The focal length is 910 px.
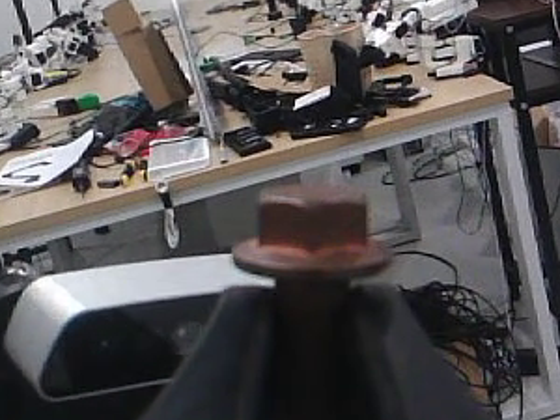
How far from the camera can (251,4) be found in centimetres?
385.0

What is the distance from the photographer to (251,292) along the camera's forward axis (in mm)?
116

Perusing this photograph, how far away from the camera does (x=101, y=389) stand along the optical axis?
0.23 metres

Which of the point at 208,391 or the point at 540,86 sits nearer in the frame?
the point at 208,391

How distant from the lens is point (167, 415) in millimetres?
88

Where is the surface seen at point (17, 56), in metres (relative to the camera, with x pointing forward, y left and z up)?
(2.737, 0.786, 0.459)

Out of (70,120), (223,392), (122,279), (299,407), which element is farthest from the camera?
(70,120)

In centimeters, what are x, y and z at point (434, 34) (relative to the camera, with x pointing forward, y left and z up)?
(197.7, -33.9, 38.5)

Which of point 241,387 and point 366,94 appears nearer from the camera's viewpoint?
point 241,387

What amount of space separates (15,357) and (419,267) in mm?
2645

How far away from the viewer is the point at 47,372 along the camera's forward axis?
0.746 feet

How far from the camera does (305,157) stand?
177.6cm

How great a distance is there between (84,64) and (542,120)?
5.435ft

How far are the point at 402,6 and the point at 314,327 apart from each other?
1997mm

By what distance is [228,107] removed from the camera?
85.50 inches

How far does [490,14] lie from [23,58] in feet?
4.63

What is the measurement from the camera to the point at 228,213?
3013mm

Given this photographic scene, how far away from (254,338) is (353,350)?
12 millimetres

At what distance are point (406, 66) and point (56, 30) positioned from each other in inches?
61.65

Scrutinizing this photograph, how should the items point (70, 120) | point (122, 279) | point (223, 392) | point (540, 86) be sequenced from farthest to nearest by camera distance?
point (70, 120), point (540, 86), point (122, 279), point (223, 392)

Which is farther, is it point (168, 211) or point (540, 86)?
point (540, 86)

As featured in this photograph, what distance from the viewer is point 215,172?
5.787 ft

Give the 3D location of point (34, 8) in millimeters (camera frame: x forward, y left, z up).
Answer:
(4129, 1117, 917)
